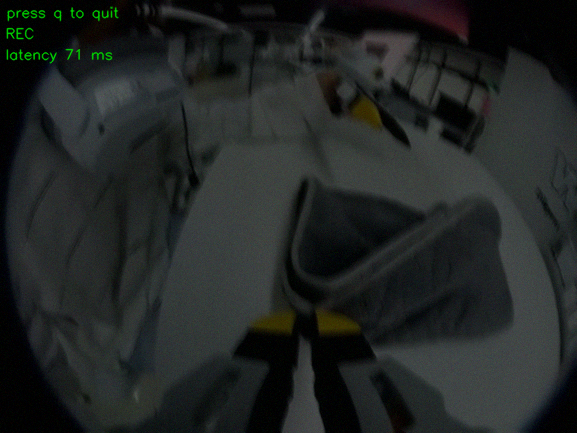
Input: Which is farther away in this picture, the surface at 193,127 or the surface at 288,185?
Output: the surface at 193,127
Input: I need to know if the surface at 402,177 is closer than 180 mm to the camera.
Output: no
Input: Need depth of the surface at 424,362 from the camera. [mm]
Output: 113 mm
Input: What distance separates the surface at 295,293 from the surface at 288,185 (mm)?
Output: 145 mm
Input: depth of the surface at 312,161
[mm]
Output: 286 mm
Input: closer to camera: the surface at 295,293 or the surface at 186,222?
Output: the surface at 295,293
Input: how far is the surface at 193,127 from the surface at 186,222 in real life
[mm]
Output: 213 mm
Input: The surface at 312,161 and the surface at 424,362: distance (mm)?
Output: 302 mm
